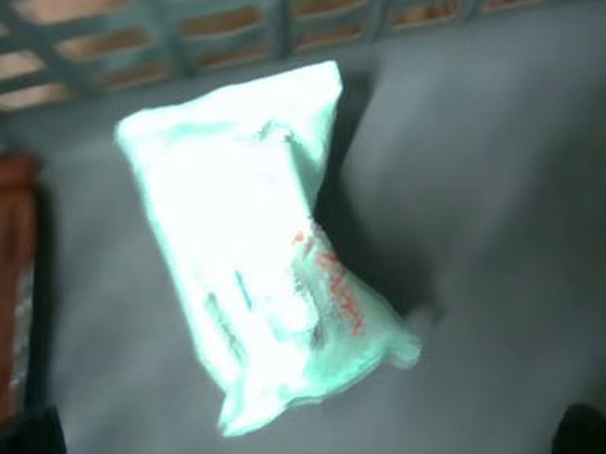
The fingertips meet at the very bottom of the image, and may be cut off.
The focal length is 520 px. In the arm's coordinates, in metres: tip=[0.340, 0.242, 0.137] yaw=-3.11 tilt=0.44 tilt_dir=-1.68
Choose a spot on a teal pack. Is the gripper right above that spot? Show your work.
Teal pack: pixel (296, 329)
Going straight down, the gripper lands at: (288, 347)
Gap right in the image ≈ 0.002 m
Gap up in the image ≈ 0.006 m
Image right, in the arm's axes = (cos(yaw), sin(yaw)) = (cos(-3.11), sin(-3.11)) = (-1.000, -0.032)
Image up, in the arm's axes = (-sin(yaw), cos(yaw)) = (0.032, -1.000)
Move = gap right × image right + gap up × image up = 0.002 × (-1.000, -0.032) + 0.006 × (0.032, -1.000) = (-0.002, -0.006) m
Goal = tip + move = (0.340, 0.242) + (-0.002, -0.006) = (0.338, 0.236) m
Length of the move = √((-0.002)² + (-0.006)²) = 0.006 m
Lined up (within 0.02 m)? 0.006 < 0.02, so yes
